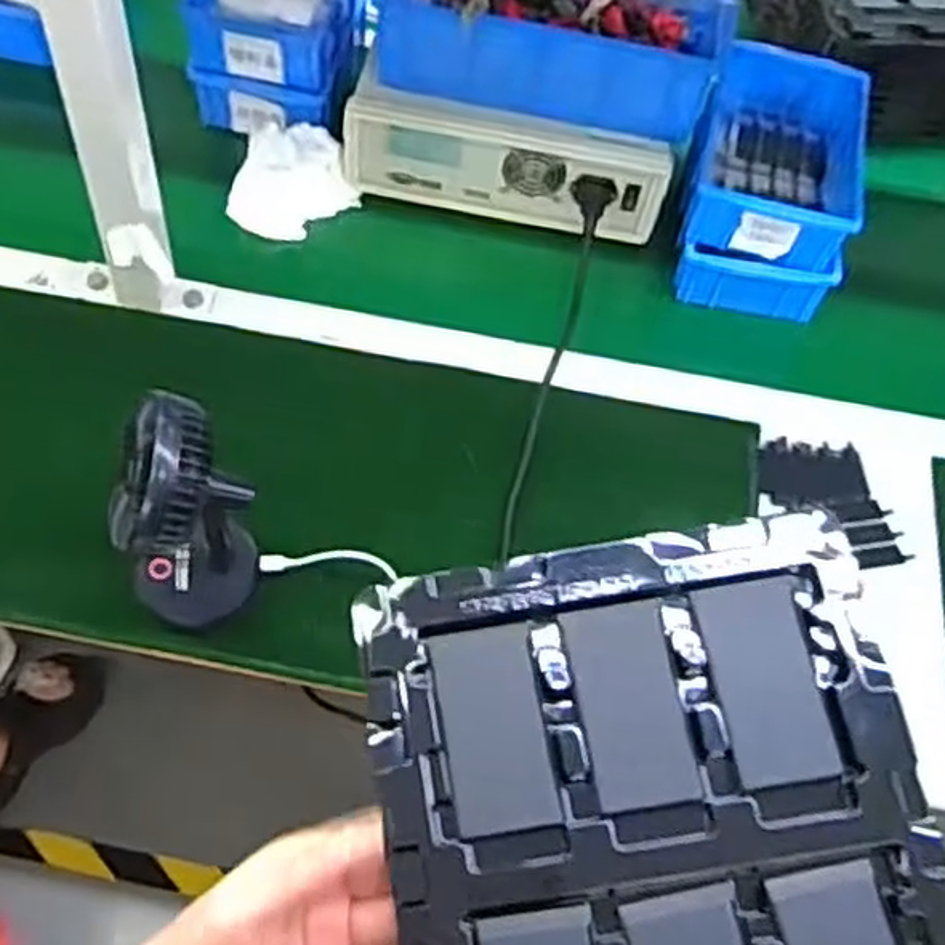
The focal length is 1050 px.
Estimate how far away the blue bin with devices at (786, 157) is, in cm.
95.1
